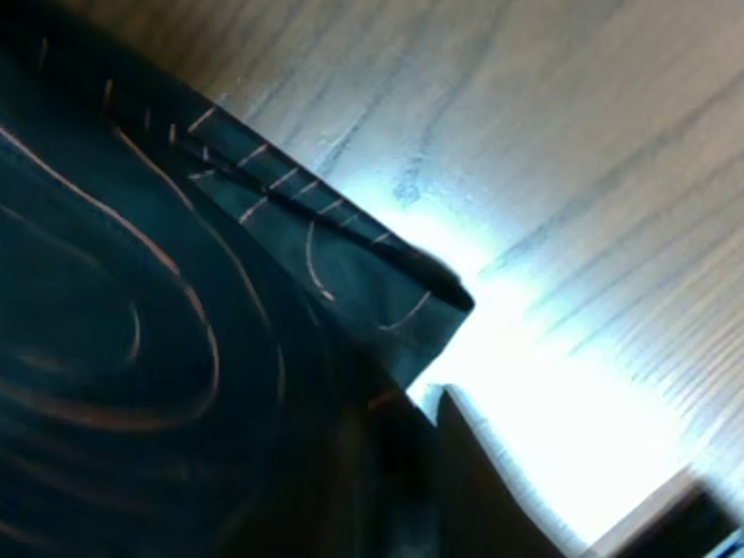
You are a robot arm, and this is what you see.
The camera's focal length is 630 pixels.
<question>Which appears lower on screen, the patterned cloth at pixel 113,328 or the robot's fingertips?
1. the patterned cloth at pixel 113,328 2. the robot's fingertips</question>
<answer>2</answer>
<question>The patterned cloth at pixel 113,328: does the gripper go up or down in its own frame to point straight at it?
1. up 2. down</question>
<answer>2</answer>
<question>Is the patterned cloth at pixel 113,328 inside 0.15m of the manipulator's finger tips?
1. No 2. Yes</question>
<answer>2</answer>
